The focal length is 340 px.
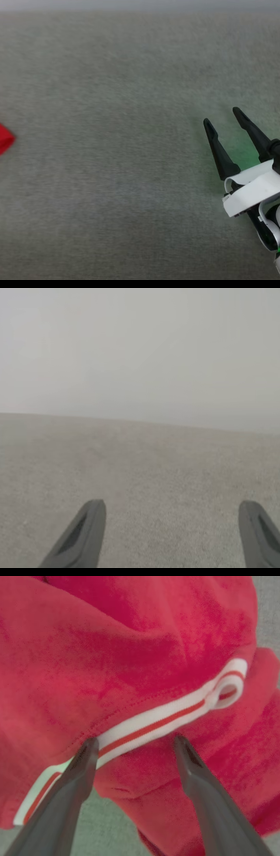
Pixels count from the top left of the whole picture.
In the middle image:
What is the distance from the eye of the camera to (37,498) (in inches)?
10.72

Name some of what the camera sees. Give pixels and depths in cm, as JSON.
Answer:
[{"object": "pale wall", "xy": [210, 309], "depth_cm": 43.7}]

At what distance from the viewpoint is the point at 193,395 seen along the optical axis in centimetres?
50.7

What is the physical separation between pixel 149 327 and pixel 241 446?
0.270m

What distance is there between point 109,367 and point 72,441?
0.232 meters

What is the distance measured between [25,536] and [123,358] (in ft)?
1.191

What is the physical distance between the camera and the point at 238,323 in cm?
42.8

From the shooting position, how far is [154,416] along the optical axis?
1.830 ft

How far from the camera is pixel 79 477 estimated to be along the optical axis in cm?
28.9

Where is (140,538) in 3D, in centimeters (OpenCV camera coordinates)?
(0.0, 7.0, 20.9)

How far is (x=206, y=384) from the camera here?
487 millimetres

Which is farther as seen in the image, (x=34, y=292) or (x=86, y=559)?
(x=34, y=292)

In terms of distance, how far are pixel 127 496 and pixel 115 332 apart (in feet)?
1.112

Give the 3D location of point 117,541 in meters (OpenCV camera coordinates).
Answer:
(-0.014, 0.072, 0.210)

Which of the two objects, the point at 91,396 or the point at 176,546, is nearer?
the point at 176,546

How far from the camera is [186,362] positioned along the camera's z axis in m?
0.489

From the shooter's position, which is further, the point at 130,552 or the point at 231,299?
the point at 231,299

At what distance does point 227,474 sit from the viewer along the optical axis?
25.4cm
